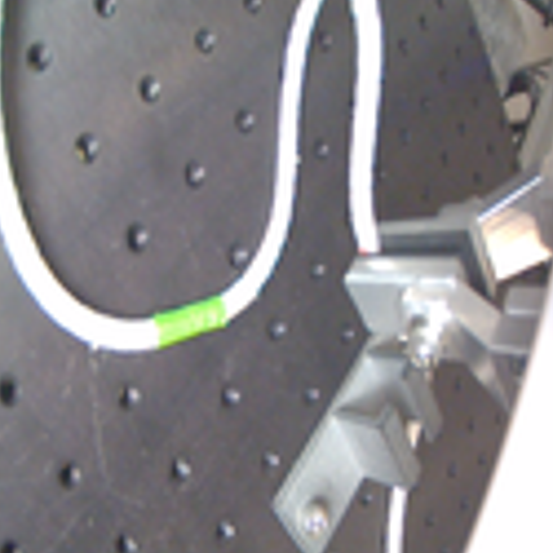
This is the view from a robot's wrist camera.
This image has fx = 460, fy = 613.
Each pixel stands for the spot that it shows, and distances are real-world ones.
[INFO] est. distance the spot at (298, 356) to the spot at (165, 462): 2 inches
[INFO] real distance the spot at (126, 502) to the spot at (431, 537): 6 inches
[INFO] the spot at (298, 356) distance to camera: 6 inches
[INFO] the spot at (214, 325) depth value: 5 inches
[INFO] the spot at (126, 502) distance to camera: 5 inches
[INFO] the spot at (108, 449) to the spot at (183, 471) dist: 1 inch
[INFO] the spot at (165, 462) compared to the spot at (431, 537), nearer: The spot at (165, 462)
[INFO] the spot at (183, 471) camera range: 5 inches
